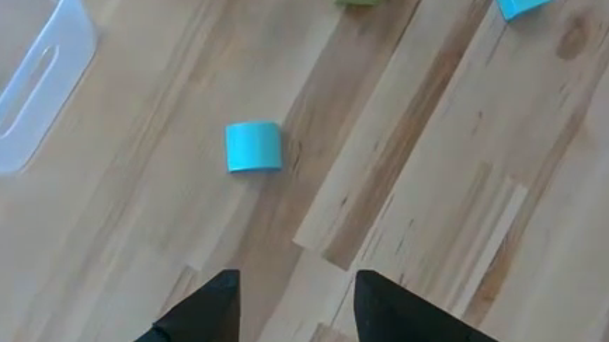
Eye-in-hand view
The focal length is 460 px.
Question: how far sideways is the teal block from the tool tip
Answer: left 17 mm

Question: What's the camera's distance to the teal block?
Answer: 295 mm

